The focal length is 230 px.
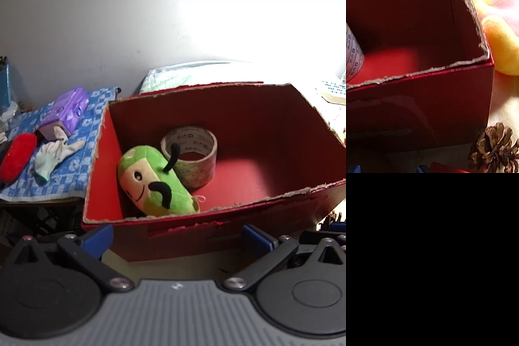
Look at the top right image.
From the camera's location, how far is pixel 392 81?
135mm

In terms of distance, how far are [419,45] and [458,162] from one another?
0.529ft

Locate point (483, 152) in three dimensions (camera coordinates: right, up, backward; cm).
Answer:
(4.3, -5.3, -18.1)

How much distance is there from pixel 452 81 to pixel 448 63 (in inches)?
5.79

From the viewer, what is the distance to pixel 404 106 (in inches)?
6.19

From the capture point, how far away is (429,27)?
1.037ft

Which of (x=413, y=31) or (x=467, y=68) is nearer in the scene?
(x=467, y=68)

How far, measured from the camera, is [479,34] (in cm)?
14.0

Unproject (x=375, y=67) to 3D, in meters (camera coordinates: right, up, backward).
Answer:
(-0.074, 0.025, -0.299)

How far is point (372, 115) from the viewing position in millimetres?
166

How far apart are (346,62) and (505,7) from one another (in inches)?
7.84

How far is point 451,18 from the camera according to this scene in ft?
1.008

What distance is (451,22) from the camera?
31.1 cm

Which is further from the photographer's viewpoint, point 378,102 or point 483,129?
point 483,129

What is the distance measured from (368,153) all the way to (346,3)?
0.624ft

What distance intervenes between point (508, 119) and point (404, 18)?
0.184m

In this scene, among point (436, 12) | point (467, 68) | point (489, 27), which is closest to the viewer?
point (467, 68)

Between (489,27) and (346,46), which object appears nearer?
(489,27)

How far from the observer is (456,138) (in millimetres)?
213

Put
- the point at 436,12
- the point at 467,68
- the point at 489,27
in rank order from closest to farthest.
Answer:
the point at 467,68 < the point at 489,27 < the point at 436,12

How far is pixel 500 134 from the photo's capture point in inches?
7.32

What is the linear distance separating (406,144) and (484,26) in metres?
0.132

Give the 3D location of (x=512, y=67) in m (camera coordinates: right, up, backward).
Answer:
(0.080, 0.020, -0.223)
